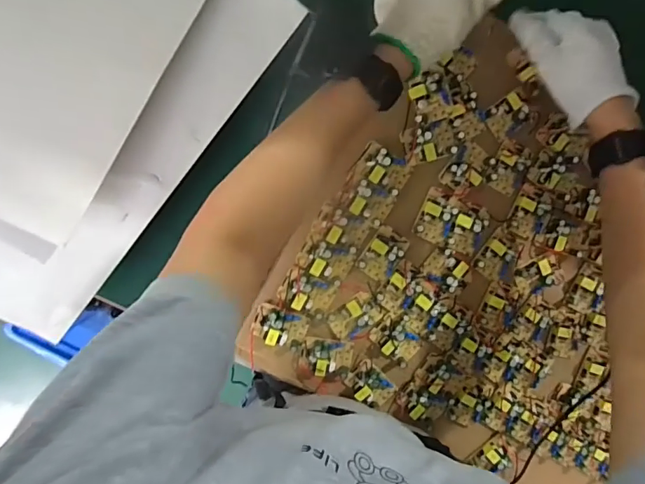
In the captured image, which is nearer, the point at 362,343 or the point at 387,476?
the point at 387,476

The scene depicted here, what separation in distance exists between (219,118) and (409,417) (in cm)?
36.2

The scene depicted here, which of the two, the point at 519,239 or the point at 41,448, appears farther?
the point at 519,239

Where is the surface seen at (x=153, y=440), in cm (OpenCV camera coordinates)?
(-7.7, 9.3, 22.2)

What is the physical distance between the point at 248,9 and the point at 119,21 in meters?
0.115

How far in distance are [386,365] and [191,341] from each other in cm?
26.2

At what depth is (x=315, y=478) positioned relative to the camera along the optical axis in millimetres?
262

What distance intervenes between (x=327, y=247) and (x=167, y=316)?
0.653ft

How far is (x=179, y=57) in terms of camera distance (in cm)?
44.3

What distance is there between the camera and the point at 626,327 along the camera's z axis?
317 mm

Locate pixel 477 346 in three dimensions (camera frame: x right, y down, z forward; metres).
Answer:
(0.163, 0.110, 0.453)

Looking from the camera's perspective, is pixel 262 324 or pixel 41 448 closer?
pixel 41 448

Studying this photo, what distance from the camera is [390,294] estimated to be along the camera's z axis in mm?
458

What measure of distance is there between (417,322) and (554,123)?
244 millimetres

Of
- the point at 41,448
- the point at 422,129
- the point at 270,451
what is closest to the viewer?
the point at 41,448

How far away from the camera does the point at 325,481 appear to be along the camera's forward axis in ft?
0.862

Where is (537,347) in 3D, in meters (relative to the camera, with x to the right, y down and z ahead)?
(0.234, 0.115, 0.464)

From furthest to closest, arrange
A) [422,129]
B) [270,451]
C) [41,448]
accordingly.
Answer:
[422,129], [270,451], [41,448]

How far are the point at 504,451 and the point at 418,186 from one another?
305mm

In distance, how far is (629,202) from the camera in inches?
12.99

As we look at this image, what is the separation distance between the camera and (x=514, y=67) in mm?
421

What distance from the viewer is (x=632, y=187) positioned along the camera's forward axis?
0.330 m

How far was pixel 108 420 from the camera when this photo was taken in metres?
0.222
